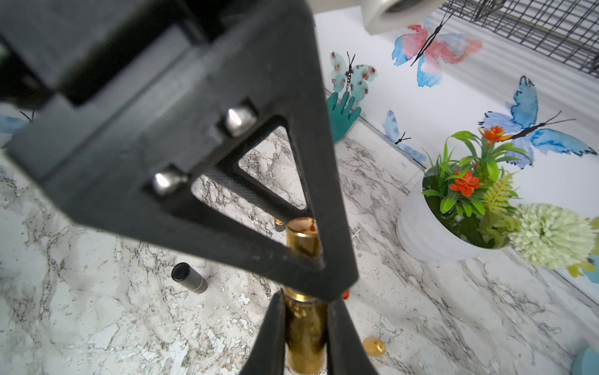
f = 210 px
Input: What's the spatial distance between pixel 392,288 and pixel 356,192? Answer in inches. Round it. Format: JSON
Output: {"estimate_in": 7}
Input: the camera and the gold lipstick seen at 304,334 less than 4 in apart? Format: JSON
Output: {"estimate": true}
Input: Determine the distance from pixel 130,345 to the gold lipstick seen at 304,334. Answer in inches. Round it. Format: JSON
Output: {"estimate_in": 12}
Input: Estimate how far from the lens pixel 130,345 is. Answer in inches. Round it. Format: JSON
Output: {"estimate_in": 10}
Input: pixel 453,266 further from lens than pixel 354,145
Format: JSON
Output: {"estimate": false}
Input: Depth estimate for pixel 392,288, please. Answer in inches. Round it. Format: JSON
Output: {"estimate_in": 13}
Input: Estimate the camera's range to pixel 356,192. Answer in inches. Round it. Format: JSON
Output: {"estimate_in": 16}
Input: How far back from the lens is pixel 449,64? Answer in inches. Round it. Format: JSON
Output: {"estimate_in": 15}
